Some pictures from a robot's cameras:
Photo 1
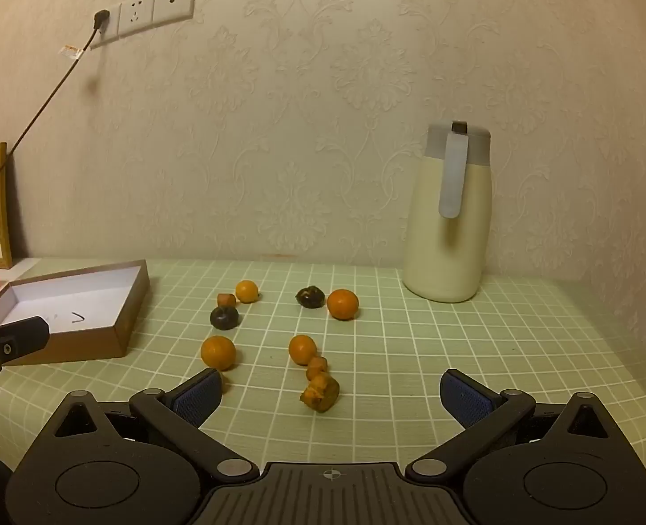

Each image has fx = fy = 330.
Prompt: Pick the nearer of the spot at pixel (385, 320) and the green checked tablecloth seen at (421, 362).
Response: Looks like the green checked tablecloth seen at (421, 362).

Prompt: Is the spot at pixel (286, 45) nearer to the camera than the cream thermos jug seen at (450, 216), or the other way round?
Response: Should be the cream thermos jug seen at (450, 216).

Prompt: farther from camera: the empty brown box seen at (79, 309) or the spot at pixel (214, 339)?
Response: The empty brown box seen at (79, 309), it's more distant.

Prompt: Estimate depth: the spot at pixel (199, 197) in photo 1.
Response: The camera is 60.5 cm from the spot at pixel (199, 197) in photo 1.

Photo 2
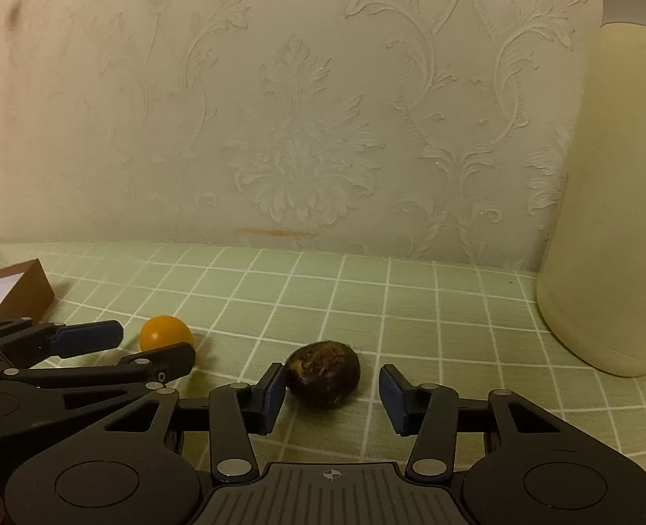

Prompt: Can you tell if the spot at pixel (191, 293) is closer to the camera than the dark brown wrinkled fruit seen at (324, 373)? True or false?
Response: False

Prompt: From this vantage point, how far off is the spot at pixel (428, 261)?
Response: Roughly 27.2 cm from the viewpoint.

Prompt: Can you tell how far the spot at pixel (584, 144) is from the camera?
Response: 14.8 cm, roughly.

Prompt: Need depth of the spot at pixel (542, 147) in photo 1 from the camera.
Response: 50.3 cm or so.

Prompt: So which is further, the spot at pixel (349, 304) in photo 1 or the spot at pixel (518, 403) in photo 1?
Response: My answer is the spot at pixel (349, 304) in photo 1.

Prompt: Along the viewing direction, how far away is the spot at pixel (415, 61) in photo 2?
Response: About 21.5 cm.

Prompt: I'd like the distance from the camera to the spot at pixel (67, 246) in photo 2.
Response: I'd say 35.4 cm.

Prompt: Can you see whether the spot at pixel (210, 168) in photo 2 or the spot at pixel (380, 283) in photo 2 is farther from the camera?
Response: The spot at pixel (210, 168) in photo 2 is further away.

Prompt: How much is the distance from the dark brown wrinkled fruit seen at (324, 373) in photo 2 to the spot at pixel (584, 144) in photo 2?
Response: approx 20.5 cm

